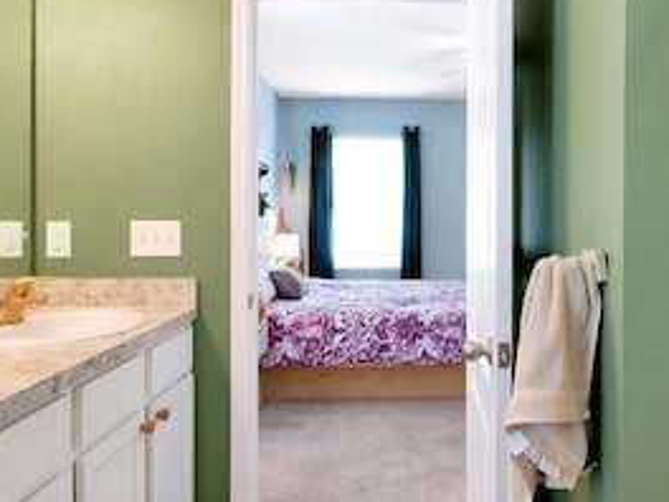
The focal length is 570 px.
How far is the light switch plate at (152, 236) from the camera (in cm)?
200.8
